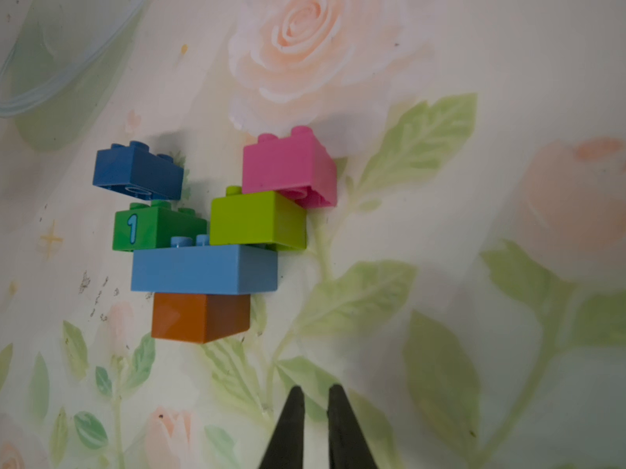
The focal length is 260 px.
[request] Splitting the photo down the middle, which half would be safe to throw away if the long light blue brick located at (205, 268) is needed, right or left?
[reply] right
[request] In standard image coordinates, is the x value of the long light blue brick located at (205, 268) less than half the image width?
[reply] yes
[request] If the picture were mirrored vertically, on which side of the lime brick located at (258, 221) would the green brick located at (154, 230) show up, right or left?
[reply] left
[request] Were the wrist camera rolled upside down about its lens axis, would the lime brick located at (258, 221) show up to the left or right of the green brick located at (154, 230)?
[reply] left
